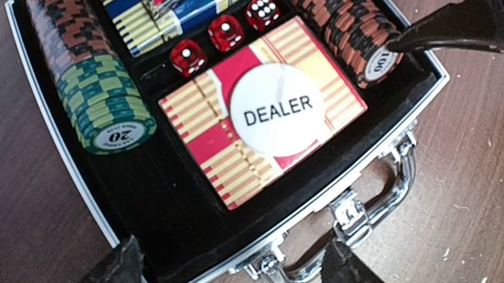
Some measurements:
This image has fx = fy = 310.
In terms of the image's left and right, which way does the chrome handle go to reach the white dealer disc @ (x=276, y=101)? -> left
In the frame, which way do you look from the white dealer disc to find the chrome handle: down or up? -> down
